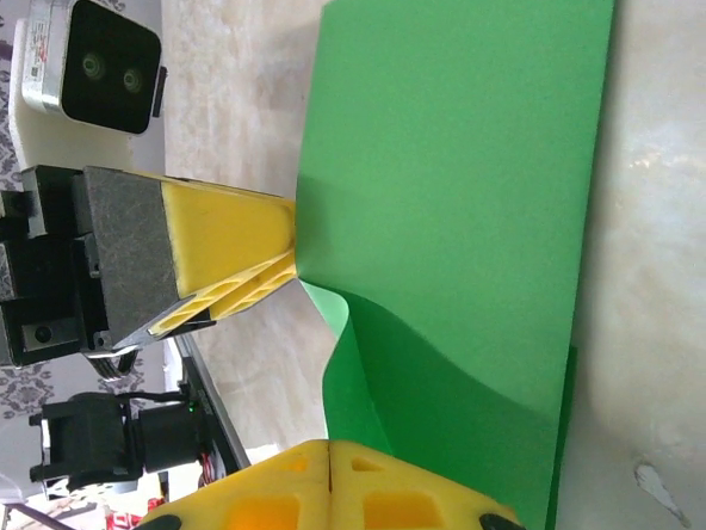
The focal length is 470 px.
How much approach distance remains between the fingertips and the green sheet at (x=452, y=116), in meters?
0.060
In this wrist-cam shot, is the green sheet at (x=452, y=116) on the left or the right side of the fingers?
right
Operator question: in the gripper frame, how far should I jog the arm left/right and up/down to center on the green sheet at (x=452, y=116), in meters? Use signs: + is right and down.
[0.033, -0.060]
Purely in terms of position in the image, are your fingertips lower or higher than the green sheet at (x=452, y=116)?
lower
